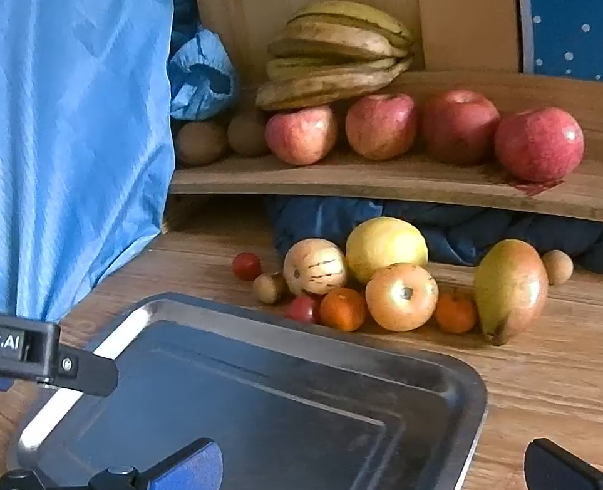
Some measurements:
Is the apple-like fruit at (401, 297) more remote from the camera than the light blue garment at (30, 104)? (Y/N)
N.

Tell me: the steel tray at (449, 400) or the striped pale fruit at (314, 267), which is nearer the camera?
Looks like the steel tray.

closer one? the mango at (509, 287) / the yellow fruit at (384, 247)
The mango is nearer.

How far from the camera would you say the spot at pixel (498, 85) is? Round it.
Somewhere near 38 cm.

I'd like to know the distance between the steel tray at (449, 400) and the mango at (509, 287). Round it.
That's roughly 8 cm.

In this picture, how far from the camera is the spot at pixel (9, 144)? Round it.
The depth is 38 cm.

Okay, the spot at pixel (363, 182) versus the spot at pixel (250, 101): which one's closer to the camera?
The spot at pixel (363, 182) is nearer.

